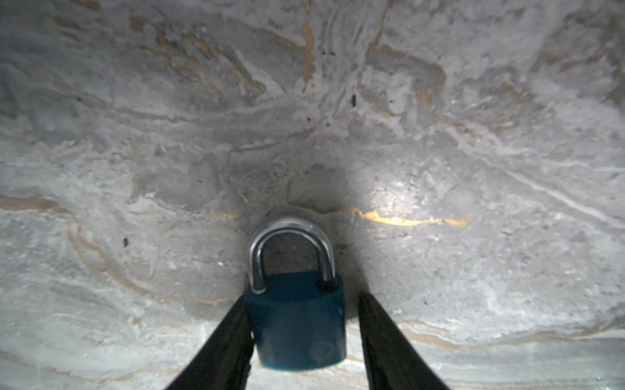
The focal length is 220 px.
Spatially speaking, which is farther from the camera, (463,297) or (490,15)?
(463,297)

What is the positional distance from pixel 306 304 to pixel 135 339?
0.294 ft

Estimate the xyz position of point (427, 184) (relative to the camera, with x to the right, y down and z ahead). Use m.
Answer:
(0.043, 0.001, 0.078)

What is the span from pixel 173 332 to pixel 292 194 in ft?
0.29

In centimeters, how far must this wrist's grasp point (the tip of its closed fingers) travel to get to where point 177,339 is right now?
6.4

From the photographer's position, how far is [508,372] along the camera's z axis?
10.9 cm

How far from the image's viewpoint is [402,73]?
66mm

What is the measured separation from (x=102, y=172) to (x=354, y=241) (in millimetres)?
95

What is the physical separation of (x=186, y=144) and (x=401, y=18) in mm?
76

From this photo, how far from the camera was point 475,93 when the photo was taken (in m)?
0.07

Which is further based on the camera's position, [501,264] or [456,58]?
[501,264]

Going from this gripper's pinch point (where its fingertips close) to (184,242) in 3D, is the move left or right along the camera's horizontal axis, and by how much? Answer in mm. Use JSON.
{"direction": "left", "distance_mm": 48}

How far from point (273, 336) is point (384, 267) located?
0.165 feet

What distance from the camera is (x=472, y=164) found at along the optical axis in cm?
7.5

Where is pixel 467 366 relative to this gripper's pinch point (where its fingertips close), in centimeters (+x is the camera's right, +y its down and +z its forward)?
(8.0, 3.4, 1.4)

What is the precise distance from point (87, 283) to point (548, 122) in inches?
7.22

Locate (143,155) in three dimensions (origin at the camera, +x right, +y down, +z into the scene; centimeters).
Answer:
(-5.6, -0.9, 7.5)

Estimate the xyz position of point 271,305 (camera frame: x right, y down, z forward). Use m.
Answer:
(-0.013, 0.043, 0.081)

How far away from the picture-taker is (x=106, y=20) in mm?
63

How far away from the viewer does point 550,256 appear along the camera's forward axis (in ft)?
0.29

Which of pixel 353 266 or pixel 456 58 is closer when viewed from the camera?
pixel 456 58

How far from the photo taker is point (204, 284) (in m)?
0.09

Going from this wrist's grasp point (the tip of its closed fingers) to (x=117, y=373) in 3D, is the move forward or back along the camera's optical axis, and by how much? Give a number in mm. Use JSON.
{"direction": "forward", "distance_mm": 18}

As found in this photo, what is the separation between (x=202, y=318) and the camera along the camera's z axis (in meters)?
0.10

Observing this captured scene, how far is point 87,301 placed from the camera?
0.10m
